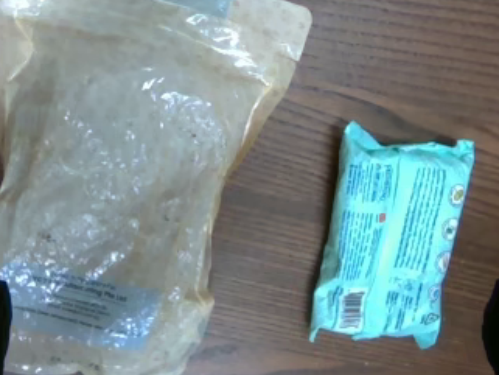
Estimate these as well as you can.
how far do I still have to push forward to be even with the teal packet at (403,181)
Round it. 0.16 m.
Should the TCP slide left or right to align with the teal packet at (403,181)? Right.
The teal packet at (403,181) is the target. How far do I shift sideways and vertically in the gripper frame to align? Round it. Right by 0.09 m; down by 0.08 m.
